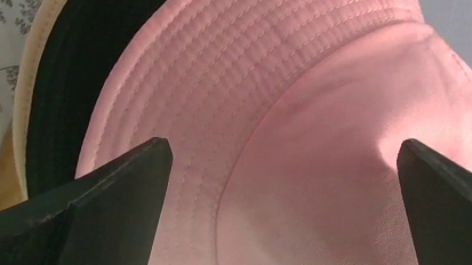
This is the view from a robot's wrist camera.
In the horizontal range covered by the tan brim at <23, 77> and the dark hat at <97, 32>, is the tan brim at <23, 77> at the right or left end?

left

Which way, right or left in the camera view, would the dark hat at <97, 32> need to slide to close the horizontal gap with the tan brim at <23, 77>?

left

